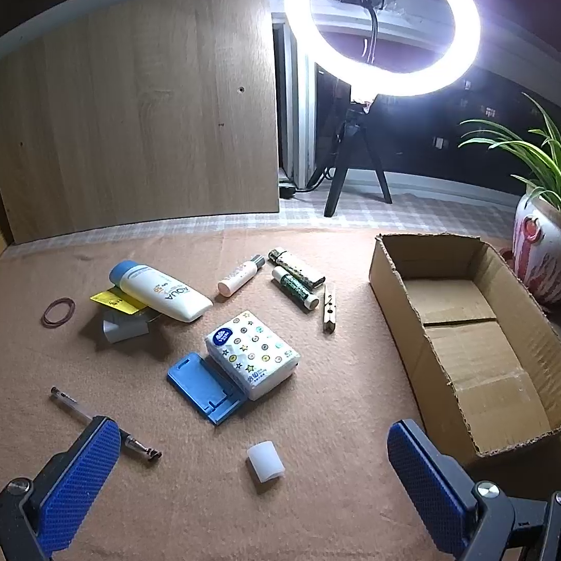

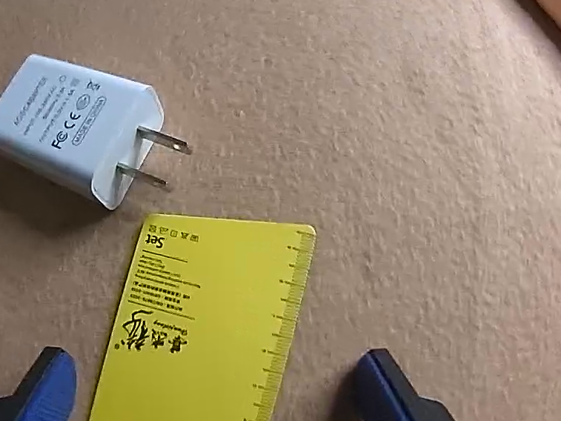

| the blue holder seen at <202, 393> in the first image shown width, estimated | 0.04 m |
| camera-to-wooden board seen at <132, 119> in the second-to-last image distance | 0.39 m |
